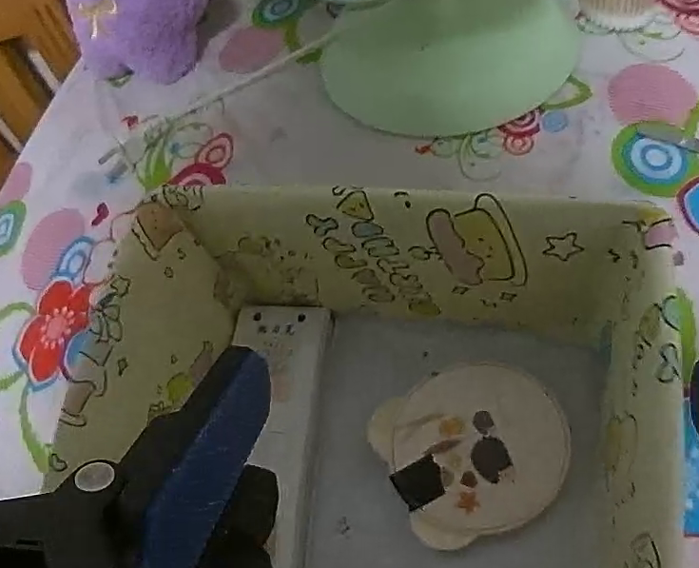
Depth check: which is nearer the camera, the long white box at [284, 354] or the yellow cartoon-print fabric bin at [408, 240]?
the yellow cartoon-print fabric bin
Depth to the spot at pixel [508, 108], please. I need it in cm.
approximately 32.2 cm
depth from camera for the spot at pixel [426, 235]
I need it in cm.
approximately 20.4 cm
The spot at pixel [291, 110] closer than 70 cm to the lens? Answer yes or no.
yes
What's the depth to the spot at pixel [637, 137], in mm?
approximately 297 mm
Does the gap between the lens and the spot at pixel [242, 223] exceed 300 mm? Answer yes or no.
no
